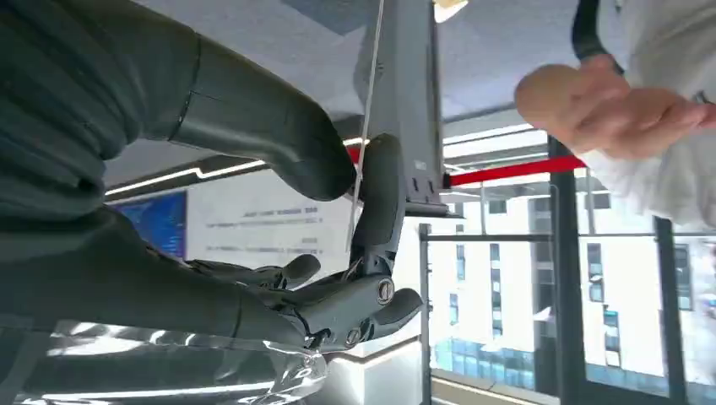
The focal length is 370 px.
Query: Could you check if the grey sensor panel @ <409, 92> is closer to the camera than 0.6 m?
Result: no
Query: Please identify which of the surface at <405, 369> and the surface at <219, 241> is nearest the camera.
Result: Of the surface at <405, 369> and the surface at <219, 241>, the lower depth value goes to the surface at <405, 369>.
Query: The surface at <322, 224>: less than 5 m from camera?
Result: yes
